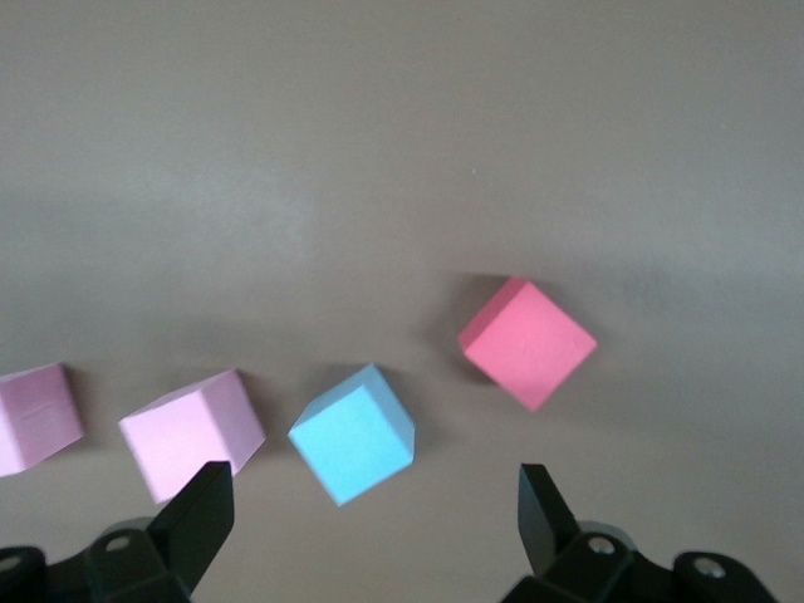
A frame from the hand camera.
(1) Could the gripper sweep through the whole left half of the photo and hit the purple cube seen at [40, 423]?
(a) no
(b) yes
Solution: (b) yes
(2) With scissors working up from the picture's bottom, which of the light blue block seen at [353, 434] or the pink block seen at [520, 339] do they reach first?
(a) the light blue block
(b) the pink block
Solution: (a) the light blue block
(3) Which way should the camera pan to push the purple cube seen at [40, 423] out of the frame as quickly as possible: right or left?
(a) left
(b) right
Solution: (b) right
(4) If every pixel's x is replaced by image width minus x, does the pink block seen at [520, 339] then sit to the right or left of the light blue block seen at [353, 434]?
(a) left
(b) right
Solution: (a) left
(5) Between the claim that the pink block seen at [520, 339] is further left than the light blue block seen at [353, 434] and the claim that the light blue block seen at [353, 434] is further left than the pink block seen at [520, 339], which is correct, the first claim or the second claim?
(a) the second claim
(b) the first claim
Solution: (a) the second claim
